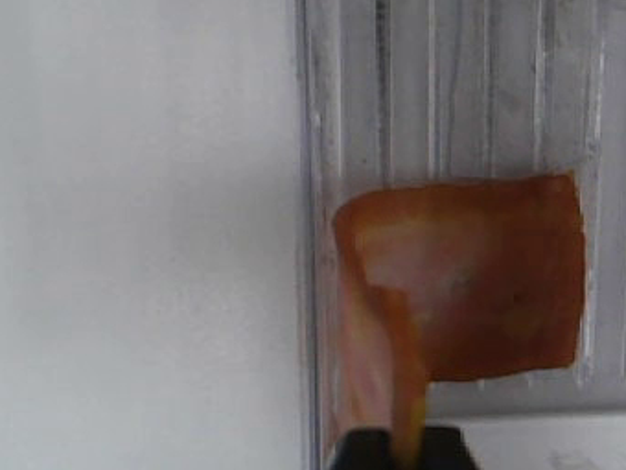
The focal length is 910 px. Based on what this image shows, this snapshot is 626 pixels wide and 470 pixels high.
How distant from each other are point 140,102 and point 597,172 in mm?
95

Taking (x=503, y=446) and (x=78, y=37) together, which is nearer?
(x=78, y=37)

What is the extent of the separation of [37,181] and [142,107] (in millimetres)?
26

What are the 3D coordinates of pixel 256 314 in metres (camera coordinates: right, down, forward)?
(-0.012, 0.017, 0.194)

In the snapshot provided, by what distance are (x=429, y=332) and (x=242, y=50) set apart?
6.9 cm

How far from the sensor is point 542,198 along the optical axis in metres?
0.19

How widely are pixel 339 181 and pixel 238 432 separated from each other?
0.195 feet

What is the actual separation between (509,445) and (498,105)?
0.08 m

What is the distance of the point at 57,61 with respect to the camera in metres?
0.18

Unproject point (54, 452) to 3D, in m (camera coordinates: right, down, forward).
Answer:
(-0.055, 0.047, 0.200)

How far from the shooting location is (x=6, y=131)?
185 mm

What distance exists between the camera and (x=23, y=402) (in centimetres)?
19.8

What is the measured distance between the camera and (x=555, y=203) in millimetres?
186

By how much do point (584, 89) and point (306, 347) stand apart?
0.262ft

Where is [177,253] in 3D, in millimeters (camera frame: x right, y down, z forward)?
(-28, 4, 191)

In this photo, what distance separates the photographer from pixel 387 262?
18.5cm

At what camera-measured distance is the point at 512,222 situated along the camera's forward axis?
18.5 centimetres

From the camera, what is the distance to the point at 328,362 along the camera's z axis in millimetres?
196

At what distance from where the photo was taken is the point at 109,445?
200mm
